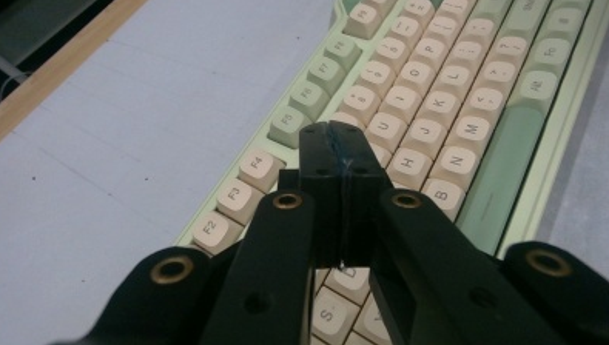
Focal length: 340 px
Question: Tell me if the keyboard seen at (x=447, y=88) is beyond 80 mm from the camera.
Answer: yes

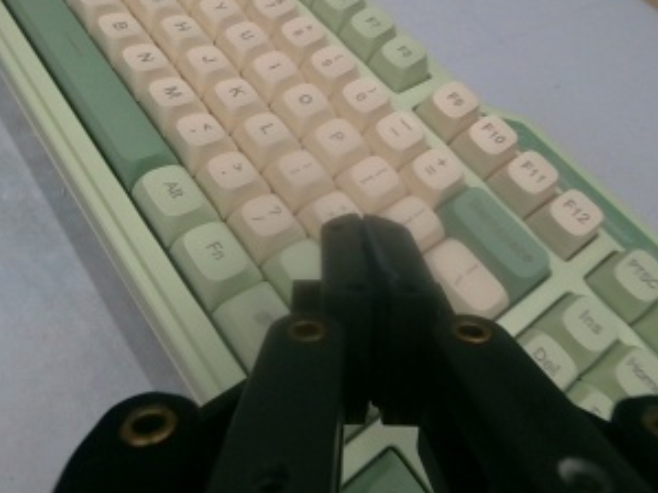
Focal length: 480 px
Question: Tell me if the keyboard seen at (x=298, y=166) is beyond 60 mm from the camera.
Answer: yes

